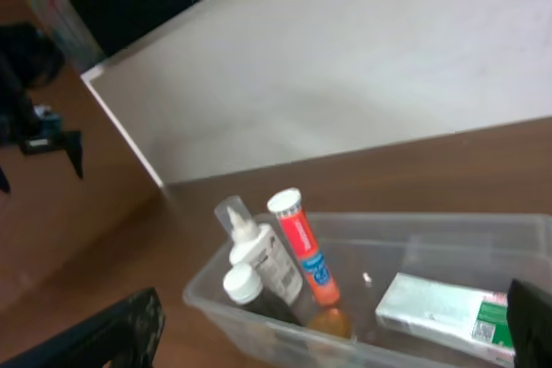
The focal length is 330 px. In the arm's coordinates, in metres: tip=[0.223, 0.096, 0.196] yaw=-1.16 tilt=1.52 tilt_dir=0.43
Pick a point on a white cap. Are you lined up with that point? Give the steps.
White cap: at (243, 284)
Going straight down, the gripper lands: below the picture
Error right in the picture ≈ -0.112 m
Error up in the picture ≈ 0.141 m
Picture right, in the arm's axes = (cos(yaw), sin(yaw)) = (cos(-1.16), sin(-1.16)) = (0.399, -0.917)
Picture up, in the arm's axes = (-sin(yaw), cos(yaw)) = (0.917, 0.399)
Move = error right × picture right + error up × picture up = -0.112 × (0.399, -0.917) + 0.141 × (0.917, 0.399) = (0.085, 0.159) m
Goal = tip + move = (0.223, 0.096) + (0.085, 0.159) = (0.308, 0.255) m
Distance to move = √(0.085² + 0.159²) = 0.180 m
Lined up (within 0.02 m)? 0.180 ≥ 0.02, so no
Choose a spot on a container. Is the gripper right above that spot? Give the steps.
Container: at (472, 250)
Going straight down, the gripper lands: below the picture
Error right in the picture ≈ 0.081 m
Error up in the picture ≈ 0.160 m
Picture right, in the arm's axes = (cos(yaw), sin(yaw)) = (cos(-1.16), sin(-1.16)) = (0.399, -0.917)
Picture up, in the arm's axes = (-sin(yaw), cos(yaw)) = (0.917, 0.399)
Move = error right × picture right + error up × picture up = 0.081 × (0.399, -0.917) + 0.160 × (0.917, 0.399) = (0.179, -0.010) m
Goal = tip + move = (0.223, 0.096) + (0.179, -0.010) = (0.402, 0.086) m
Distance to move = √(0.179² + (-0.010)²) = 0.179 m
Lined up (within 0.02 m)? 0.179 ≥ 0.02, so no
